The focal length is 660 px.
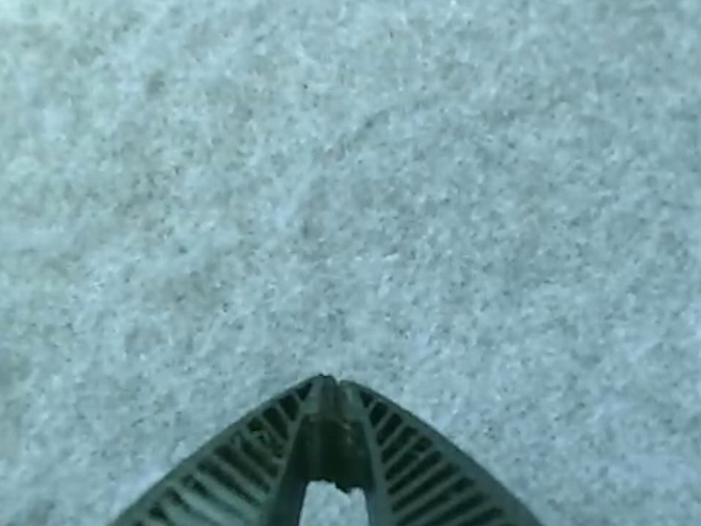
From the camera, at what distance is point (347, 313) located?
0.476ft

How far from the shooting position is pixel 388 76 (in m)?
0.153

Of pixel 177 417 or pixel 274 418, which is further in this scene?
pixel 177 417

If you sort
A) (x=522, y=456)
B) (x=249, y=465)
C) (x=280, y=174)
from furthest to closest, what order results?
(x=280, y=174), (x=522, y=456), (x=249, y=465)

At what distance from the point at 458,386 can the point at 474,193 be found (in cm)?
4.3

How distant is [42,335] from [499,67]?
0.122 m

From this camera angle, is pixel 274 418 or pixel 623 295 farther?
pixel 623 295

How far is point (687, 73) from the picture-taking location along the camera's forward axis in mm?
142

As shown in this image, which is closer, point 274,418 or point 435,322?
point 274,418

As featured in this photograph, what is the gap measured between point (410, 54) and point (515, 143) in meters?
0.033

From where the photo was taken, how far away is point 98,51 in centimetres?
16.9

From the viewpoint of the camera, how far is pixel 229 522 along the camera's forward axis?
89 millimetres

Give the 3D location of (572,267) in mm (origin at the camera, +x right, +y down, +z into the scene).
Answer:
(47, 1, 139)

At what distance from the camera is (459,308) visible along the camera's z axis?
0.141 m

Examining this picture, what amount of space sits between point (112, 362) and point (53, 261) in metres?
0.029

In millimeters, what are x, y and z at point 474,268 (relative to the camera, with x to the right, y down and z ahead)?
(27, 1, 142)

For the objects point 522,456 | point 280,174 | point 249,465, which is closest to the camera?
point 249,465

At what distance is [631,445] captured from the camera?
0.129 metres

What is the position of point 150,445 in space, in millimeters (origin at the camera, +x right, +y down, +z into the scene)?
(-44, 40, 147)

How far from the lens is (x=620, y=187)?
0.461 feet

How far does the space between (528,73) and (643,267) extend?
0.050 metres

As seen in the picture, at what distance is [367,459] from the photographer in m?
0.104

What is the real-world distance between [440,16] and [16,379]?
5.09 inches
